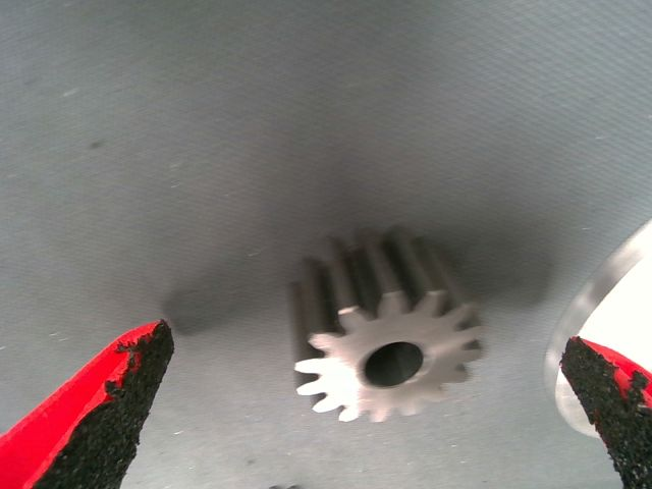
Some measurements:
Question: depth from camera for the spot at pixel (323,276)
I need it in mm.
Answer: The spot at pixel (323,276) sits about 95 mm away.

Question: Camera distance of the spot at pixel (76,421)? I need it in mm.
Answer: Maybe 62 mm.

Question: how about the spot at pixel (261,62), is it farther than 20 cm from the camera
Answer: no

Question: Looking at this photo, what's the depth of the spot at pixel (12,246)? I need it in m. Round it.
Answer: Looks like 0.08 m.

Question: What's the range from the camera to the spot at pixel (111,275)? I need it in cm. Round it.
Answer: Approximately 9 cm.

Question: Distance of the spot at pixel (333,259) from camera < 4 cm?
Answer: no

